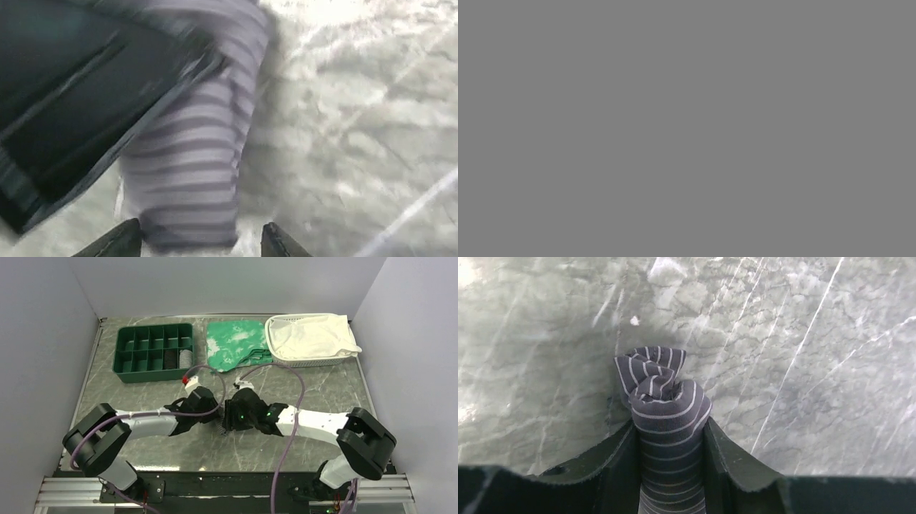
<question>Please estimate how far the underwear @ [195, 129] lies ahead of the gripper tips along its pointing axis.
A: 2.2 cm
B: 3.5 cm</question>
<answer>A</answer>
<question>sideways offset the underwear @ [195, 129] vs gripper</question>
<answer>0.1 cm left</answer>
